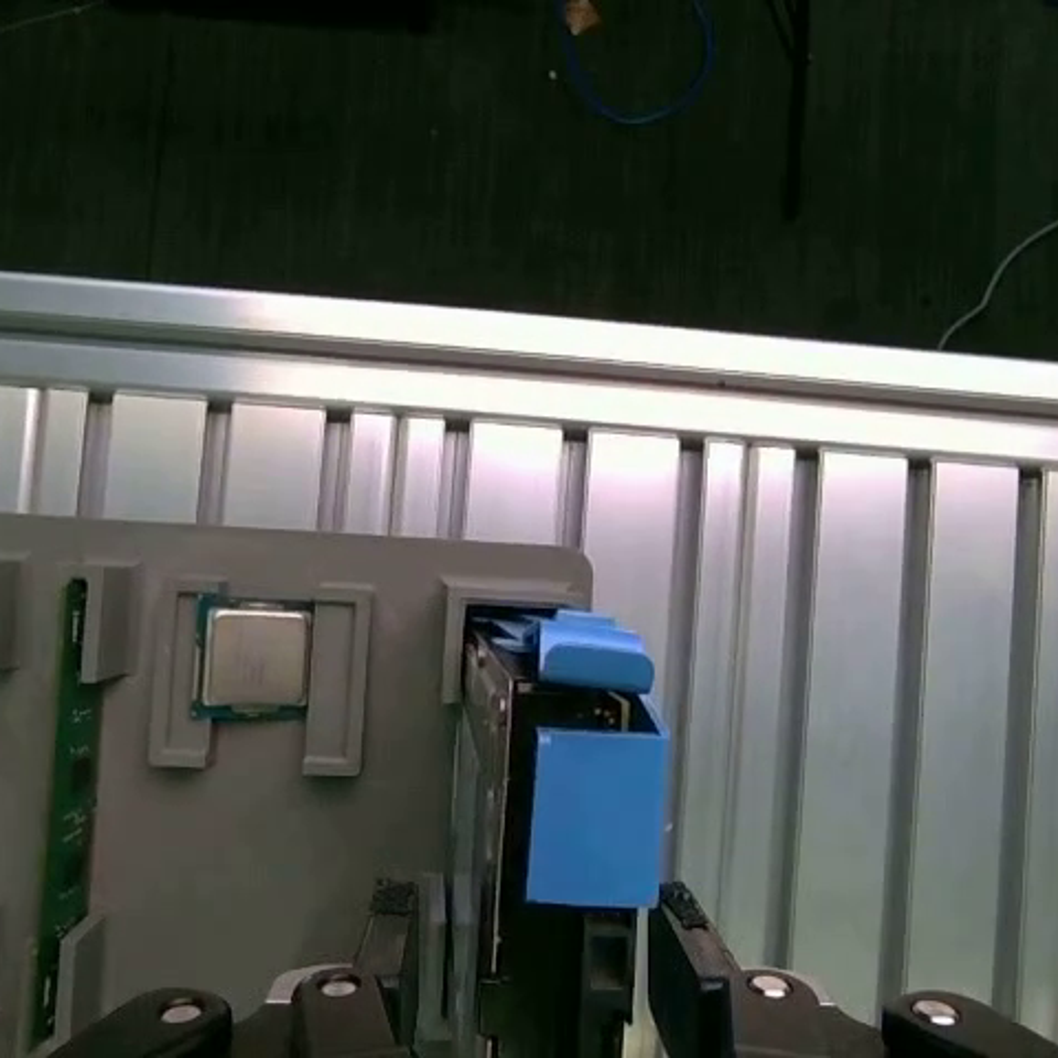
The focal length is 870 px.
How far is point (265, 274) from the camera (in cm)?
109.7
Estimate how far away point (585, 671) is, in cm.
12.7
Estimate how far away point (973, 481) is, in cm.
29.8
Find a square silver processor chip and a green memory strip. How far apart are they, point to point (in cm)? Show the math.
Square silver processor chip: pixel (254, 649), depth ≈ 26.8 cm
Green memory strip: pixel (65, 904), depth ≈ 25.6 cm
Difference across the image ≈ 9.2 cm
Depth difference = 26.8 − 25.6 = 1.2 cm
Straight-line distance = √(difference across the image² + depth difference²) = √(9.2² + 1.2²) = 9.3 cm
